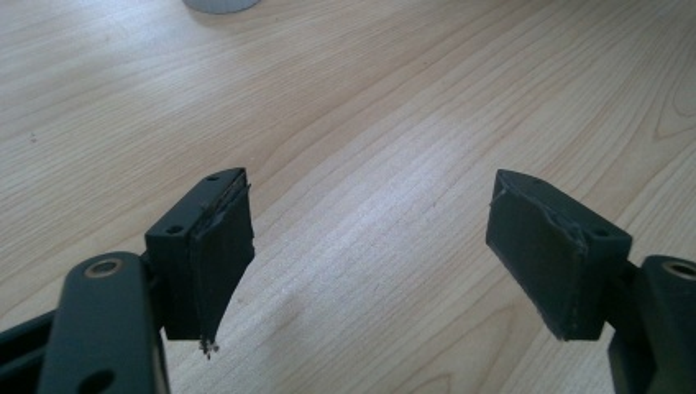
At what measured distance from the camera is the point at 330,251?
0.16 meters

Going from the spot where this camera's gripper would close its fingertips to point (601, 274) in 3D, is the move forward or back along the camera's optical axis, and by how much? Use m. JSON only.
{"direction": "back", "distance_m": 0.035}

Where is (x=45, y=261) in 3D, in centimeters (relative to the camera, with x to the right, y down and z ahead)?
(-12.6, 2.7, 14.7)

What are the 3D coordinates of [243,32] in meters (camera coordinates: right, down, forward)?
(-0.066, -0.105, 0.226)

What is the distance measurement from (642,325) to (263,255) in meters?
0.13

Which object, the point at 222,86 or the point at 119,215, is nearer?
the point at 119,215

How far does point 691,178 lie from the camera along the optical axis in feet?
0.61

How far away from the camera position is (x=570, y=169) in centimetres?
18.4

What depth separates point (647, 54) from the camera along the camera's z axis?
9.21 inches

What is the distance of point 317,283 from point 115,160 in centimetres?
11.8

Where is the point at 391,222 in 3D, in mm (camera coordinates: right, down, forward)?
(20, 12, 164)

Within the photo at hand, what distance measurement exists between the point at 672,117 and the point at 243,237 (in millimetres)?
249

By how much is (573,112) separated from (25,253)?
28.2 cm

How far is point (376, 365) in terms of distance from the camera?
135 mm

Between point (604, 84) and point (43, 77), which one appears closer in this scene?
point (43, 77)

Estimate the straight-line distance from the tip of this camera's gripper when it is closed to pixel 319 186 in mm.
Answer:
67

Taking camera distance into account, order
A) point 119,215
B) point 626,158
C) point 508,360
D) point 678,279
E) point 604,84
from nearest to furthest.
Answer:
point 678,279 → point 508,360 → point 119,215 → point 626,158 → point 604,84

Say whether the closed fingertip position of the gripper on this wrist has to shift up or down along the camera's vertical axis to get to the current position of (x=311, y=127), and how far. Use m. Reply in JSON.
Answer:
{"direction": "up", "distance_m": 0.033}

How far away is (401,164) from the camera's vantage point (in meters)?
0.18

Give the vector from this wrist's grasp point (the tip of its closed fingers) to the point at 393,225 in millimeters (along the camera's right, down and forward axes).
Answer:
(16, 18, 56)

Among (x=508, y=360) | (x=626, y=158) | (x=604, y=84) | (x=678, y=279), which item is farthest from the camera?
(x=604, y=84)

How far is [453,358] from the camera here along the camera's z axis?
13.7 cm

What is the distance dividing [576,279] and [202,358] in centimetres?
12.5

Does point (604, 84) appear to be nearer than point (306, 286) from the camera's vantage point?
No

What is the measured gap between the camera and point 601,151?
0.19m

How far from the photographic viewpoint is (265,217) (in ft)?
0.53

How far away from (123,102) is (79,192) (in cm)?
5.7
